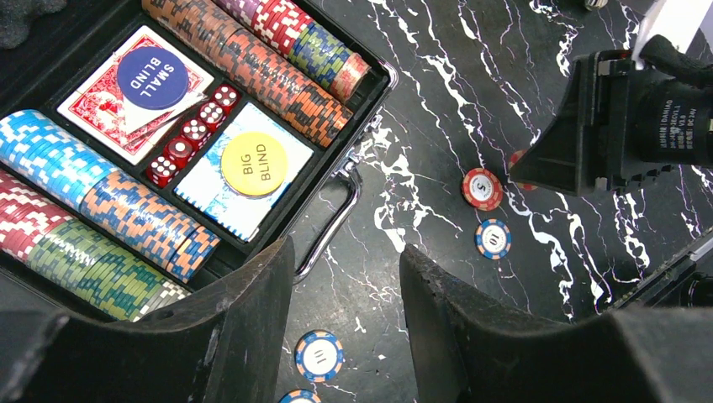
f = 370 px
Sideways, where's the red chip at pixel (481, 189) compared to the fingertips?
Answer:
right by 13.3 centimeters
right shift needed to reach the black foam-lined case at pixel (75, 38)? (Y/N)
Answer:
N
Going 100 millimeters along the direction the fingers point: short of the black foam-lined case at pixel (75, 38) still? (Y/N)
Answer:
Y
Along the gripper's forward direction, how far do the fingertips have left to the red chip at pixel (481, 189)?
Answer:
about 16.1 centimeters
